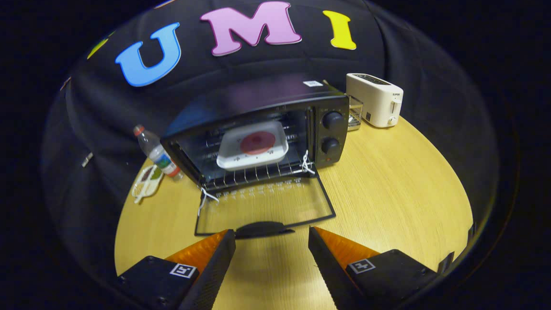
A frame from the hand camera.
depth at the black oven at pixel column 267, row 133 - 365 millimeters
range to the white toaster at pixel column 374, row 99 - 342 millimeters
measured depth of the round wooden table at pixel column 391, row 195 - 236 millimeters
